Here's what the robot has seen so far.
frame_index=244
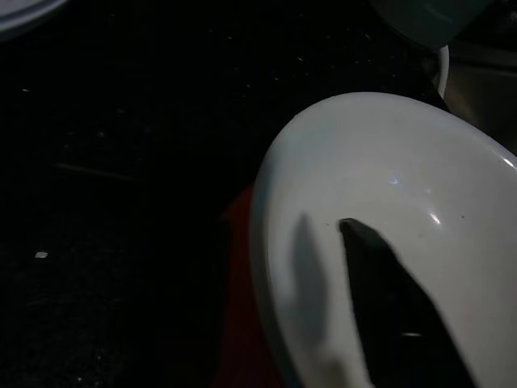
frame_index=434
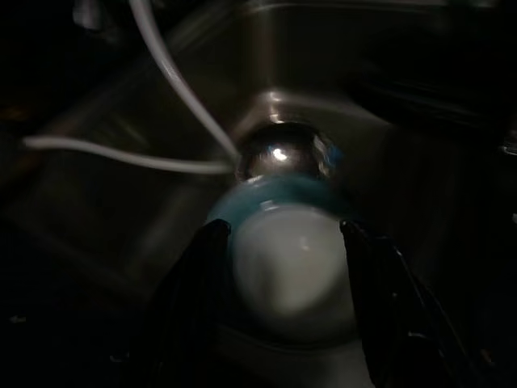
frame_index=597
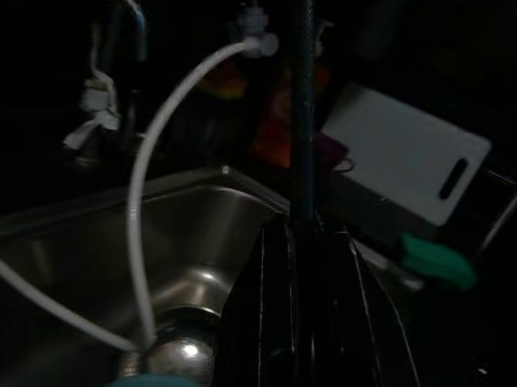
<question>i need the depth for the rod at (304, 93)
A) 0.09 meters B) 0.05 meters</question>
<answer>A</answer>
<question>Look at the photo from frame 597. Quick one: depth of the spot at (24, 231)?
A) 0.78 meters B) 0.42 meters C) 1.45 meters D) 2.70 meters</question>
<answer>B</answer>
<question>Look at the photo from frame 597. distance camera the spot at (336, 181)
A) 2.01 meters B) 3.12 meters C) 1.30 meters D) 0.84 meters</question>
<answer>D</answer>
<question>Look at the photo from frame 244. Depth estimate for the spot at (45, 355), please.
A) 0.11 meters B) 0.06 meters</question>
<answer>A</answer>
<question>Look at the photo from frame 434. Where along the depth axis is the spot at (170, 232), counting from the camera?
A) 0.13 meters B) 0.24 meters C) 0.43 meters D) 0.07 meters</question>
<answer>C</answer>
